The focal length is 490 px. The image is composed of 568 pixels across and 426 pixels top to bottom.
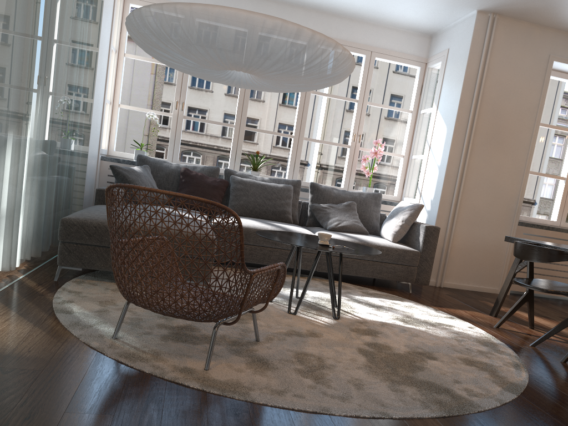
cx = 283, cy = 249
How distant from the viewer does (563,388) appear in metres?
2.54

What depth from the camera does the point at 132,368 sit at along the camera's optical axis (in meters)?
1.96

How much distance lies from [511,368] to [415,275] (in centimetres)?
188

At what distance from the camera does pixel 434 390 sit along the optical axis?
7.23 ft

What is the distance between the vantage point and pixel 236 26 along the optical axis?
8.26 ft

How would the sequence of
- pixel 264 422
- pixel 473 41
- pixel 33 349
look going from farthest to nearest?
pixel 473 41, pixel 33 349, pixel 264 422

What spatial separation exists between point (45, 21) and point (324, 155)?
176 ft

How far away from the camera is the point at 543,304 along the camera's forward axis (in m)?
5.16

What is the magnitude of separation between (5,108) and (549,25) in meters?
5.01

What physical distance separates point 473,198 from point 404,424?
3.84 meters

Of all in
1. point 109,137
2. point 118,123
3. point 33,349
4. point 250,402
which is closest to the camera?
point 250,402

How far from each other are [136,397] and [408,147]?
4983 mm

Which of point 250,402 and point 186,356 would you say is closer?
point 250,402

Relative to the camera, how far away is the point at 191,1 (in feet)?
17.2

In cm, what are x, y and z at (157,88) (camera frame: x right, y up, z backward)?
(-1508, 1920, -5835)

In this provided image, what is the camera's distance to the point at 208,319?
201 centimetres

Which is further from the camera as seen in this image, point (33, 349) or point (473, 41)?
point (473, 41)

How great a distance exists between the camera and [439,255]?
5.19 meters

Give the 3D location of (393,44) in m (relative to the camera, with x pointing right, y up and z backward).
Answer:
(1.27, 2.39, -5.70)

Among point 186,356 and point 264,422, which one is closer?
point 264,422

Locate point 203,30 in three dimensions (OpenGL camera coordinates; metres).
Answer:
(-0.42, 1.15, -2.57)

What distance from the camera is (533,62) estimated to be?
5.03m

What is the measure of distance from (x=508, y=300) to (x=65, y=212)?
426cm
